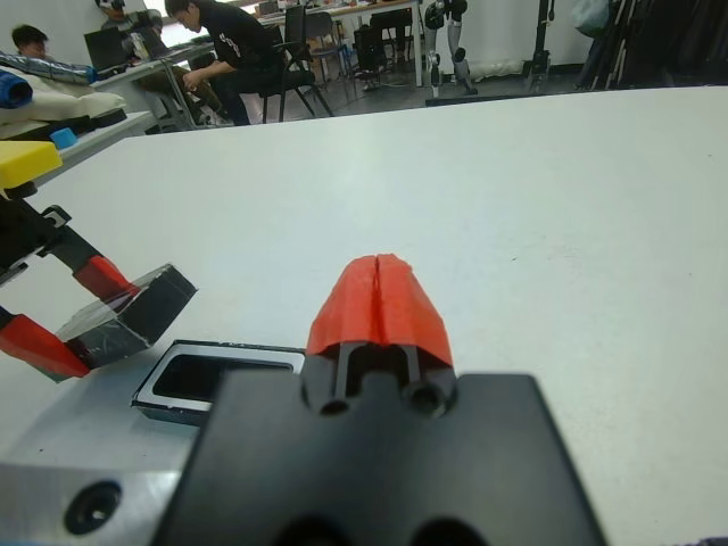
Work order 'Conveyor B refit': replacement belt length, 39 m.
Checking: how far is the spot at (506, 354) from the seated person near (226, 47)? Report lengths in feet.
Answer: 10.4
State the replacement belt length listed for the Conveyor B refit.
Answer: 39 m
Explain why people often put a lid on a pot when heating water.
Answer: A lid traps heat and steam, so the water boils faster and uses less energy.
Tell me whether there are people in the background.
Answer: Yes, there are people there.
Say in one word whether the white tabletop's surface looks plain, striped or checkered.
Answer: Plain
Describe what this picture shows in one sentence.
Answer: A closed gripper with red-covered fingertips points over a white table, while another red-tipped gripper at the left holds a dark box near an open one, with people and chairs in the background.
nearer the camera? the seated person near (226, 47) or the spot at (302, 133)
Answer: spot at (302, 133)
